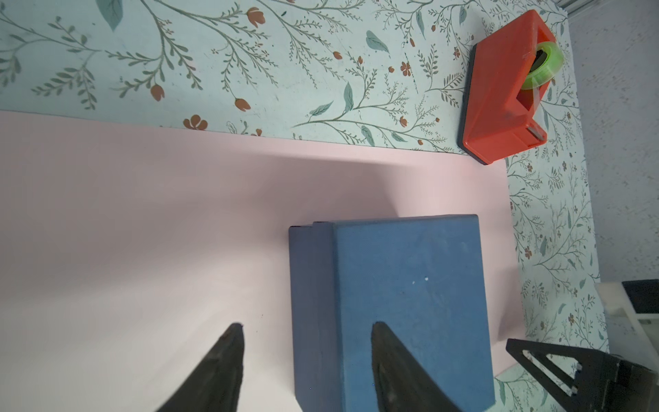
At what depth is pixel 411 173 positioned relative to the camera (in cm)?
24.5

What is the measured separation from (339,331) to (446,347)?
8.7 centimetres

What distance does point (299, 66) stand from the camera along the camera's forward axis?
20.2cm

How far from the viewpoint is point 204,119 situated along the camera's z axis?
0.168 meters

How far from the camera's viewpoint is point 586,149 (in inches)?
18.27

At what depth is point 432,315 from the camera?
15.3cm

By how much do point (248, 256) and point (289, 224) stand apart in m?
0.038

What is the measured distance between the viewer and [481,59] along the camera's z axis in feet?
0.999

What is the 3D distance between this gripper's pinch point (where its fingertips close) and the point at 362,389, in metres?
0.058

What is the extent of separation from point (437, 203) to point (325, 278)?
0.604 feet

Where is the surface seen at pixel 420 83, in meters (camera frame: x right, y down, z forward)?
(0.123, -0.130, 0.265)

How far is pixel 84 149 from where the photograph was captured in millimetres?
139

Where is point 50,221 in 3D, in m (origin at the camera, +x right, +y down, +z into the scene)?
(-0.148, 0.010, 0.130)

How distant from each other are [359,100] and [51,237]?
0.795 ft

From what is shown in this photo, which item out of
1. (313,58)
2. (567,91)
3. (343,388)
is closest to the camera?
(343,388)

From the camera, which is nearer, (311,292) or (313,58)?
(311,292)

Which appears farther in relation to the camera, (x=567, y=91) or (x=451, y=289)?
(x=567, y=91)

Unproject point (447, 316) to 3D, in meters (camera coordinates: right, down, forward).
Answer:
(0.092, 0.073, 0.158)

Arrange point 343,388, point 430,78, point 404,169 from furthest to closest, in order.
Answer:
point 430,78 → point 404,169 → point 343,388

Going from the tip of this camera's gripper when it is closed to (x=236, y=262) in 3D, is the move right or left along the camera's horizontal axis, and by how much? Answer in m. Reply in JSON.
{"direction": "left", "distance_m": 0.055}

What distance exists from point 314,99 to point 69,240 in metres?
0.192

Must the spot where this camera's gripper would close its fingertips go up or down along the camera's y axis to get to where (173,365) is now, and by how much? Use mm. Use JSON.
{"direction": "down", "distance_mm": 45}

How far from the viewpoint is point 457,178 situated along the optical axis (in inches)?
10.81

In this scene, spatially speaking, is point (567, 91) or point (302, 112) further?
point (567, 91)

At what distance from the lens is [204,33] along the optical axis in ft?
0.567

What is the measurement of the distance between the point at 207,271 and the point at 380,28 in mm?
277

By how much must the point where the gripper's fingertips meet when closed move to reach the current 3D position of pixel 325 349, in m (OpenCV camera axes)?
(0.007, 0.028, 0.038)
